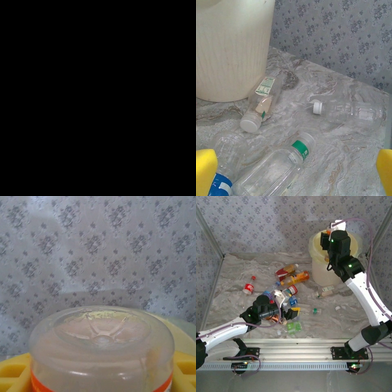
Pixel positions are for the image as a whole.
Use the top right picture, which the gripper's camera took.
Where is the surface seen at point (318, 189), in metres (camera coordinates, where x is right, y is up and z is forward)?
(0.043, -0.162, 0.280)

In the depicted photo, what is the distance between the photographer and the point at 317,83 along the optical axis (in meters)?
0.549

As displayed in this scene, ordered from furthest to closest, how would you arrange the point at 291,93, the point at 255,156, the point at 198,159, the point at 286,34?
the point at 286,34 > the point at 291,93 > the point at 255,156 > the point at 198,159

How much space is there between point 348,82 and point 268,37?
0.344 m

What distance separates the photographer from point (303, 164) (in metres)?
0.314

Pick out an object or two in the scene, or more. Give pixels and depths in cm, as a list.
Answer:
- white-capped bottle (259, 106): 35.6 cm
- green-capped bottle (284, 163): 25.0 cm
- bin wall (218, 49): 30.8 cm

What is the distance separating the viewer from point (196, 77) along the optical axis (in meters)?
0.354

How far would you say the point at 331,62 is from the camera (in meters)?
0.711

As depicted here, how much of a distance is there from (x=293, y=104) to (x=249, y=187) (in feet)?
0.852

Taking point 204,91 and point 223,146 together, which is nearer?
point 223,146

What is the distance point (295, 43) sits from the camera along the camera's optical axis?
0.752 metres

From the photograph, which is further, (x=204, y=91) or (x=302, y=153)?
(x=204, y=91)

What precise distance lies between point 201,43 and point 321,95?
1.117 ft

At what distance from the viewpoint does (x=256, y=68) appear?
397mm

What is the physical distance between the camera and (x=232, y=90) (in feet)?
1.269

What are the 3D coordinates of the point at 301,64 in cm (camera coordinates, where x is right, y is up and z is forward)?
(3.1, 13.1, 63.3)

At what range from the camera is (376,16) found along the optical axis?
0.549 meters

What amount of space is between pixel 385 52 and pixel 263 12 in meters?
0.482
